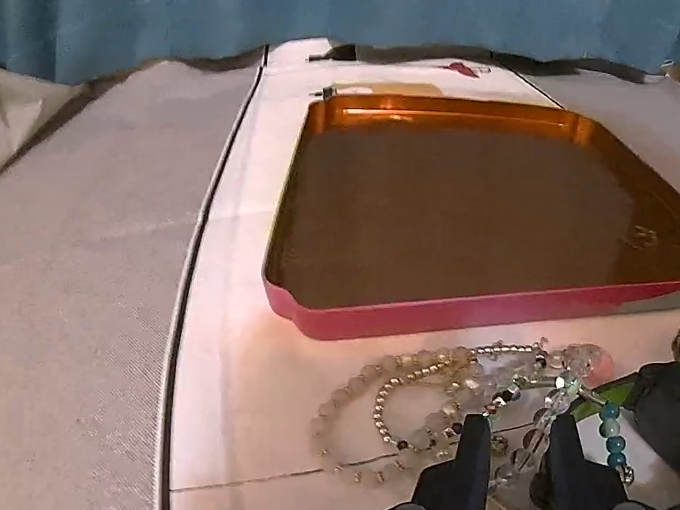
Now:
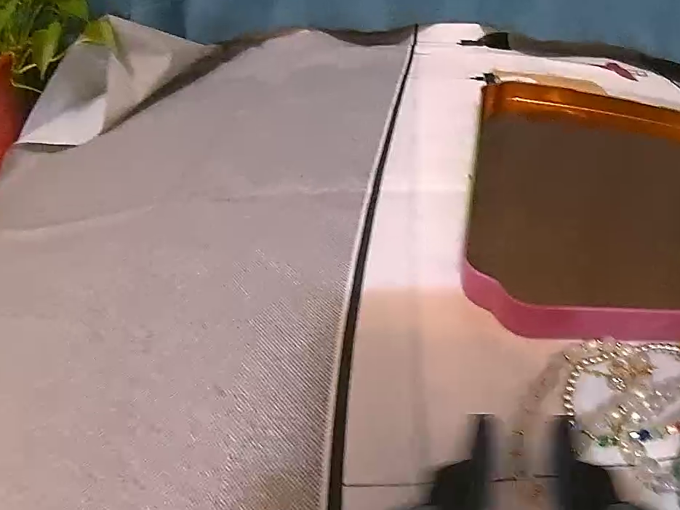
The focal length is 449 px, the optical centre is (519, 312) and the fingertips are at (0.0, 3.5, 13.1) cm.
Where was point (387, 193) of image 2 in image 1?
[213, 220]
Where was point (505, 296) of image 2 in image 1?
[296, 305]
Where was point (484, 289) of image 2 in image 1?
[282, 301]
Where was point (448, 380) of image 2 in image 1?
[253, 388]
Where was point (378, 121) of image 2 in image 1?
[216, 149]
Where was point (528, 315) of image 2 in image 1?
[318, 320]
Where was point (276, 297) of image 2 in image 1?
[119, 332]
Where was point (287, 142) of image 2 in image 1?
[136, 181]
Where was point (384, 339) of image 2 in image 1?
[202, 358]
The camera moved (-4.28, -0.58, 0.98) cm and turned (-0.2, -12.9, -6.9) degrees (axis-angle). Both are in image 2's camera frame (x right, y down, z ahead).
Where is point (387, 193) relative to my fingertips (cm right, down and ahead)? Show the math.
Same point in image 1: (213, 220)
Lens distortion: too large to triangulate
Depth by eye ≈ 23.3 cm
Right of the camera ≈ -7.3 cm
Down from the camera ≈ -6.5 cm
Offset = (right, down, depth) - fingertips = (-7.3, -6.5, 23.3) - (0.0, 3.5, 13.1) = (-7.3, -10.0, 10.2) cm
Between the fingers? no
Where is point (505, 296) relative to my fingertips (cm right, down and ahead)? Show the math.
Same point in image 1: (296, 305)
Lens distortion: too large to triangulate
Depth by eye ≈ 16.3 cm
Right of the camera = (x - centre x) × depth / focal length = (505 - 519) × 16.3 / 449 = -0.5 cm
Down from the camera = (y - centre y) × depth / focal length = (296 - 312) × 16.3 / 449 = -0.6 cm
Offset = (right, down, depth) - fingertips = (-0.5, -0.6, 16.3) - (0.0, 3.5, 13.1) = (-0.5, -4.1, 3.2) cm
Between the fingers? no
